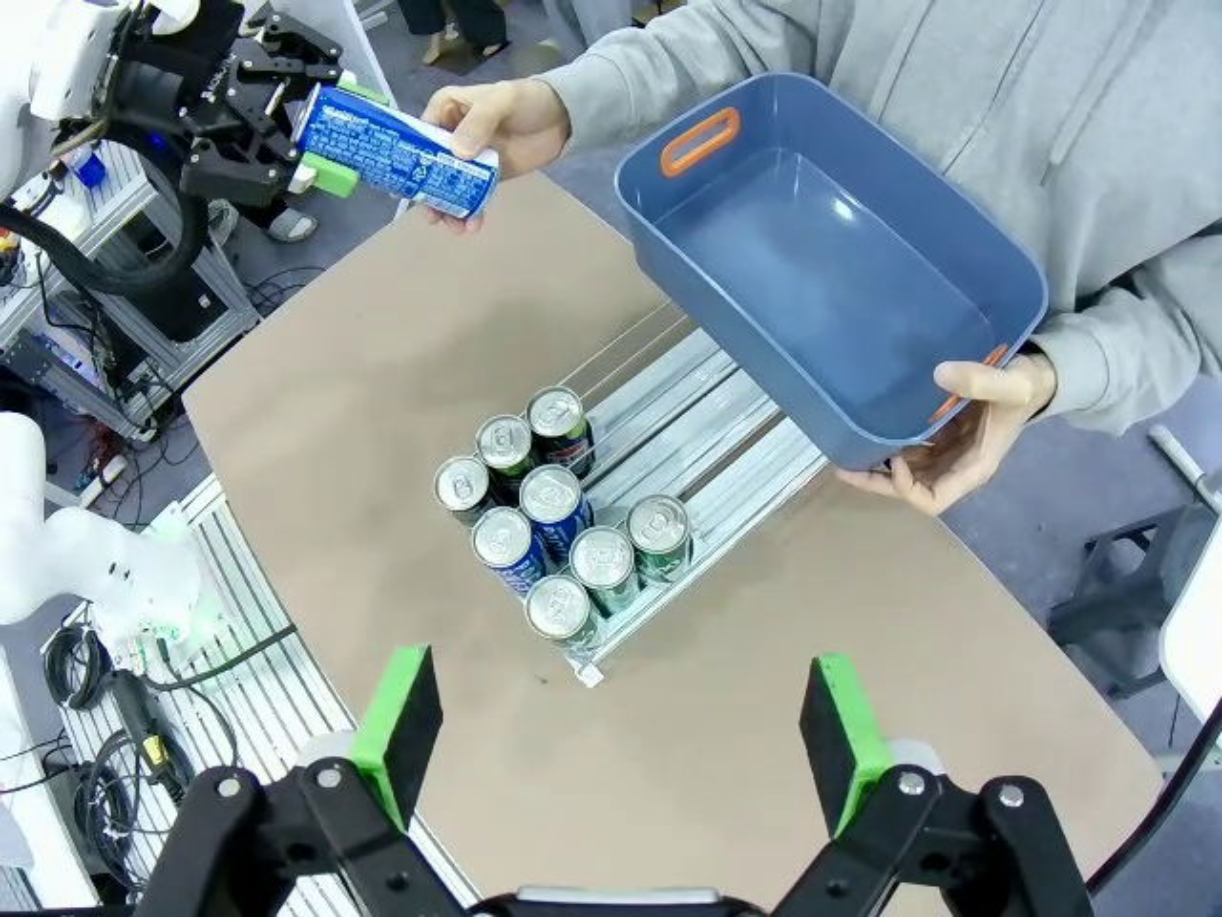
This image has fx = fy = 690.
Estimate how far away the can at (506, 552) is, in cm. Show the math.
Real span ≈ 4.7 cm
Endpoints: (491, 568), (531, 528)
Span in pixels = √((531 - 491)² + (568 - 528)²) = 57 px
Depth = focal length · real span / span in pixels = 690 · 4.7 / 57 = 56.9 cm
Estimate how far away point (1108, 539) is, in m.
1.39
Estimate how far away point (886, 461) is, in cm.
43.6
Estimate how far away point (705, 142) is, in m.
0.48
